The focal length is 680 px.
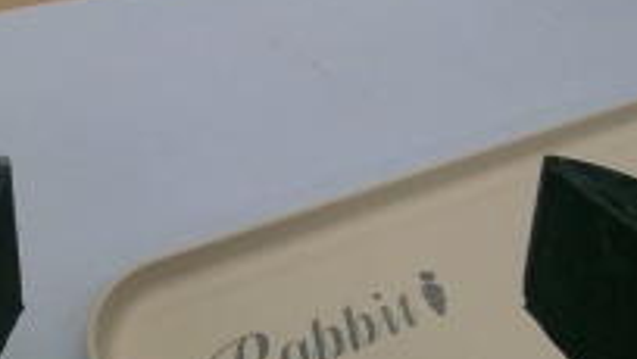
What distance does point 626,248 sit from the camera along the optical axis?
0.282ft

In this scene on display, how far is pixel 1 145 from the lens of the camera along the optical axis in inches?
11.50

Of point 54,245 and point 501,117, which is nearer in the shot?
point 54,245

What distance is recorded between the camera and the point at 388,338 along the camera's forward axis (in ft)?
0.801

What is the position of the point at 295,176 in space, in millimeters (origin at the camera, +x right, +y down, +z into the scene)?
(-12, -2, 303)

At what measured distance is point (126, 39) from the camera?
374 mm

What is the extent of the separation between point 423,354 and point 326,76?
0.567 ft

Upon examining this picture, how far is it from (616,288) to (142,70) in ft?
0.993

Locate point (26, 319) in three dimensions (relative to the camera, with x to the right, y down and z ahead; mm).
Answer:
(-103, 50, 227)

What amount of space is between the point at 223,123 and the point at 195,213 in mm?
64

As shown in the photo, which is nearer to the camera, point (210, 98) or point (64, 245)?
point (64, 245)

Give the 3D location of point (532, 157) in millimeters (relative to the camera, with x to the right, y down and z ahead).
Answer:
(96, -11, 332)

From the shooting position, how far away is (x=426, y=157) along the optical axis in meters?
0.326

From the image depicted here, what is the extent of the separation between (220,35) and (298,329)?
0.205 metres

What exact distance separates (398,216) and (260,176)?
0.061 metres

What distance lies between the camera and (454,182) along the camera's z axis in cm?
30.9

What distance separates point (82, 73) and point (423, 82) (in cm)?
18.1

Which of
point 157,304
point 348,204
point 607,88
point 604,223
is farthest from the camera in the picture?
point 607,88

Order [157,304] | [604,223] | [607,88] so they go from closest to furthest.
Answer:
[604,223] → [157,304] → [607,88]

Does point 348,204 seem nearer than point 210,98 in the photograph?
Yes

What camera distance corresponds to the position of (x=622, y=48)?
0.426 metres

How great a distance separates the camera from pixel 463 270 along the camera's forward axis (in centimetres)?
27.4

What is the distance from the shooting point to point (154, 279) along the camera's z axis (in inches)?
9.50
